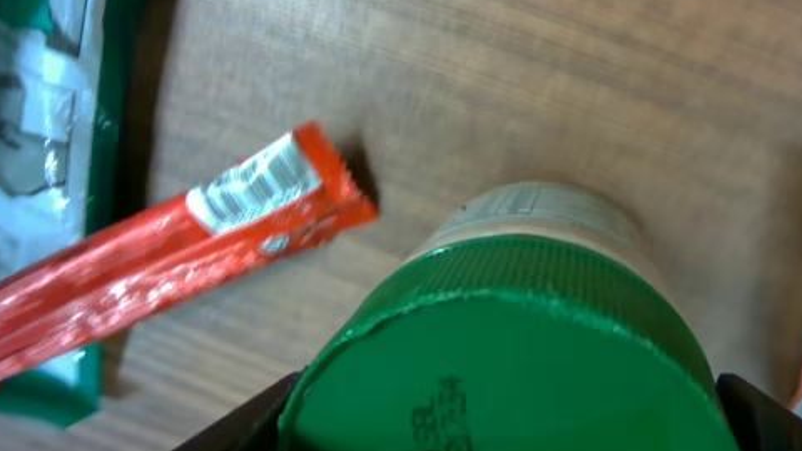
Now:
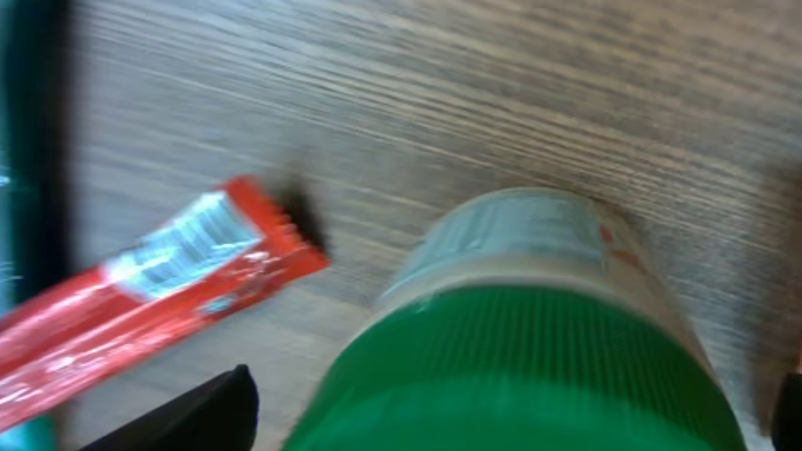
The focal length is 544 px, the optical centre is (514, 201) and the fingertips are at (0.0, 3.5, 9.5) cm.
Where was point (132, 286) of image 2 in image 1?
[202, 219]
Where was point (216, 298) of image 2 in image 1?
[274, 237]
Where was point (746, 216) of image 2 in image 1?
[769, 193]
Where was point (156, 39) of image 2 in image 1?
[249, 1]
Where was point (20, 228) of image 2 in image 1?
[99, 162]
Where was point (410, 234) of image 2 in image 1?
[454, 195]
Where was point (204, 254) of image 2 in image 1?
[268, 194]
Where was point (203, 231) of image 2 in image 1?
[269, 171]
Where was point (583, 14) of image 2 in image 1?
out of view
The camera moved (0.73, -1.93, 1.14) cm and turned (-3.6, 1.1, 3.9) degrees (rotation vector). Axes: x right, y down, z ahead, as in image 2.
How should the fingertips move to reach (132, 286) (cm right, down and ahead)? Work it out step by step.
Same point in image 1: (202, 219)
Lens distortion: small
Without the rotation = (202, 219) rotated by (3.6, -1.1, -3.9) degrees = (189, 207)
Shift in y = 207 - 286 = -79 px
Pixels from centre = 207 - 201 = 6 px
Depth = (focal length × move down - pixels from centre × move ahead) / shift = (544 × (-1.93) - 6 × 1.14) / (-79) = (-1049.92 - 6.84) / (-79) = -1056.76 / (-79) = 13.4 cm
Right of the camera = (x - centre x) × depth / focal length = (132 - 514) × 13.4 / 544 = -9.4 cm
Down from the camera = (y - centre y) × depth / focal length = (286 - 201) × 13.4 / 544 = 2.1 cm
From the fingertips = (right, down, depth) - fingertips = (-9.4, 2.1, 13.4) - (0.0, 3.5, 9.5) = (-9.4, -1.4, 3.9) cm
Between the fingers? no
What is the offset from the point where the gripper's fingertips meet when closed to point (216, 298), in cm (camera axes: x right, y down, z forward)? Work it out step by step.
Same point in image 1: (274, 237)
Lens distortion: small
Without the rotation = (274, 237) rotated by (3.6, -1.1, -3.9) degrees = (264, 220)
Shift in y = 220 - 298 = -78 px
Pixels from centre = 220 - 201 = 19 px
Depth = (focal length × move down - pixels from centre × move ahead) / shift = (544 × (-1.93) - 19 × 1.14) / (-78) = (-1049.92 - 21.66) / (-78) = -1071.58 / (-78) = 13.7 cm
Right of the camera = (x - centre x) × depth / focal length = (216 - 514) × 13.7 / 544 = -7.5 cm
Down from the camera = (y - centre y) × depth / focal length = (298 - 201) × 13.7 / 544 = 2.4 cm
From the fingertips = (right, down, depth) - fingertips = (-7.5, 2.4, 13.7) - (0.0, 3.5, 9.5) = (-7.5, -1.1, 4.2) cm
Between the fingers? no
